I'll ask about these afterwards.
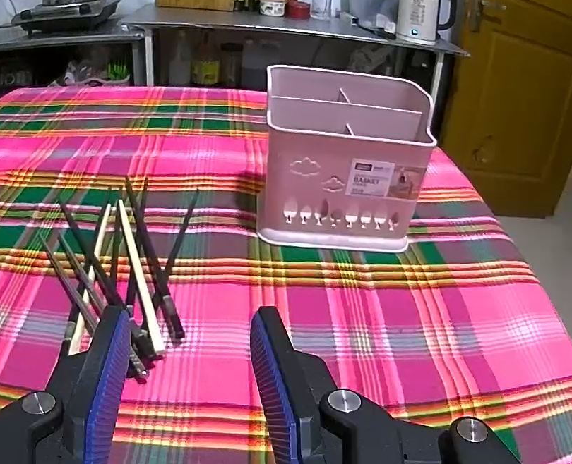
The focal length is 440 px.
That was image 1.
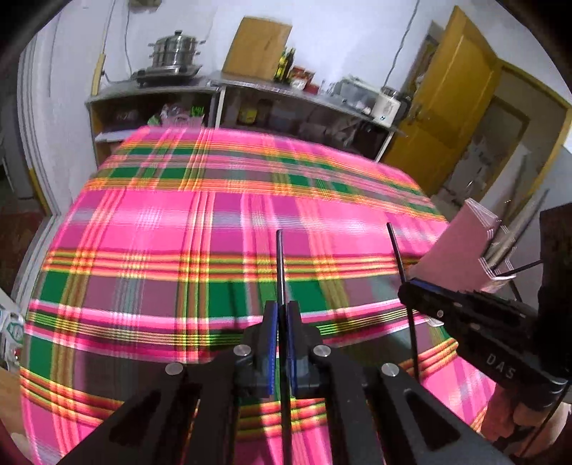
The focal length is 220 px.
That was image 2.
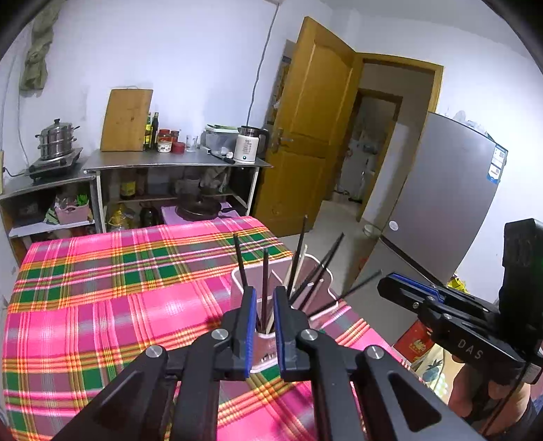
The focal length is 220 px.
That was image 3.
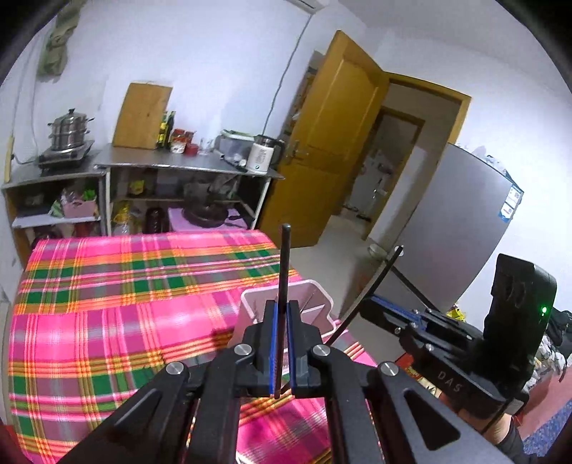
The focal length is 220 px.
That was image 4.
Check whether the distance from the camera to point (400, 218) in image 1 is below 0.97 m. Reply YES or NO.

YES

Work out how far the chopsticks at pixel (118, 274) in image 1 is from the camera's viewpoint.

0.339 m

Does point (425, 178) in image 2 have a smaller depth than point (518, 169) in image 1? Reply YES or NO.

YES

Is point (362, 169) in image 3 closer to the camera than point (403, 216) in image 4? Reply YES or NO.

NO

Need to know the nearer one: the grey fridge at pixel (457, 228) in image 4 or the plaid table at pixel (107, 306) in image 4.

The plaid table

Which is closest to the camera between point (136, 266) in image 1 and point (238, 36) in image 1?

Point (136, 266) in image 1

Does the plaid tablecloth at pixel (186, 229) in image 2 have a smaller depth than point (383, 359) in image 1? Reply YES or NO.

YES

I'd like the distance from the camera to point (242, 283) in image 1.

0.349 m

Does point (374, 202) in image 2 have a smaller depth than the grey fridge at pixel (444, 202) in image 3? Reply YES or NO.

YES

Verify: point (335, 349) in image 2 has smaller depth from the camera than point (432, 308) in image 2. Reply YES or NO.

YES

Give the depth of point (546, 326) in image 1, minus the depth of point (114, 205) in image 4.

-0.787 m

